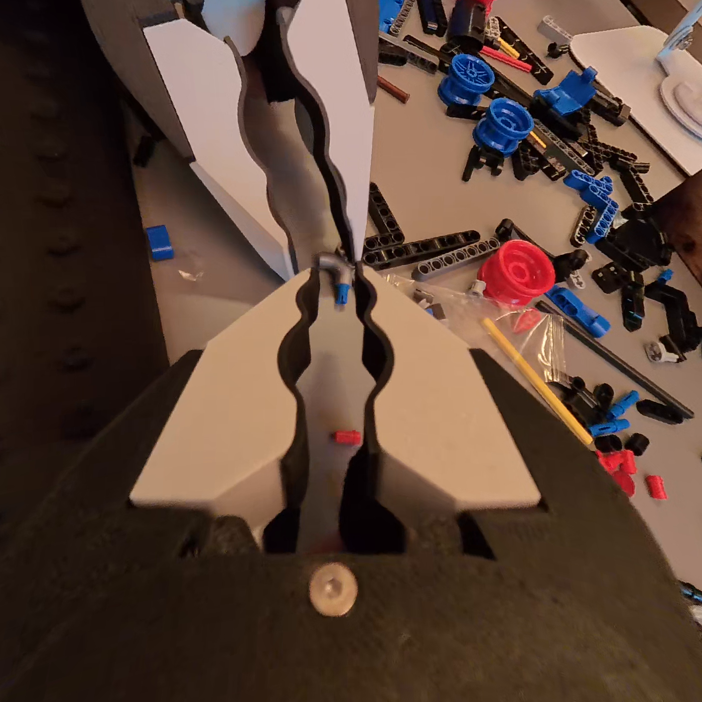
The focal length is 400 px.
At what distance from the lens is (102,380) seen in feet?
0.420

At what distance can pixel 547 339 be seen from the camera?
0.203 meters

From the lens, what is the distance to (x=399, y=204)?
21.5cm

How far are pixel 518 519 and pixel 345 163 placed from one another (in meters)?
0.136

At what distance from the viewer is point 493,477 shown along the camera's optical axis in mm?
70

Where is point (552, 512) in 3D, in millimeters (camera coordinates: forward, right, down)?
(66, 31, 24)

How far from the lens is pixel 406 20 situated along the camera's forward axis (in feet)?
0.915

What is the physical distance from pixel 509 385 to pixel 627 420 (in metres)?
0.151

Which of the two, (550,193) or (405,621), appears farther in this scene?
(550,193)

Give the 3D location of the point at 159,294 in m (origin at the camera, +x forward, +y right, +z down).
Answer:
(0.160, -0.079, -0.024)

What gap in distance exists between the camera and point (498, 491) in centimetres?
6.8

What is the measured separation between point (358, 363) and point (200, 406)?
0.102 m

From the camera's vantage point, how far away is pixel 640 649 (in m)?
0.053

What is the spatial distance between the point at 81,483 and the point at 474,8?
1.266ft

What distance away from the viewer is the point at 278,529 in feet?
0.479

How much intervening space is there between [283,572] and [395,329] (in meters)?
0.061

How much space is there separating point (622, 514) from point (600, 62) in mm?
415

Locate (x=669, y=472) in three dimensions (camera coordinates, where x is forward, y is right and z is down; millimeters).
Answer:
(204, 150, 55)

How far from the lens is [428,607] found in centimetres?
5.2
